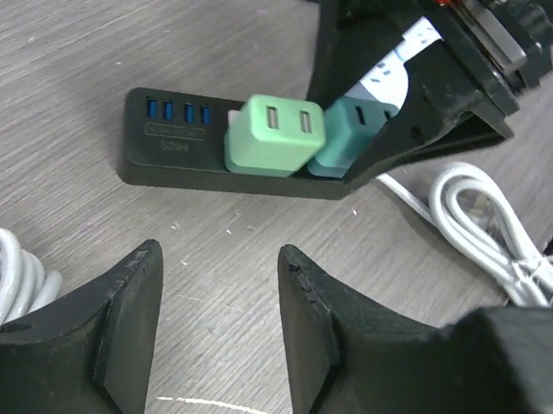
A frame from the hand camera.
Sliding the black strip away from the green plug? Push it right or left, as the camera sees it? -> Left
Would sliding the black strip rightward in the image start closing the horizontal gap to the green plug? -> Yes
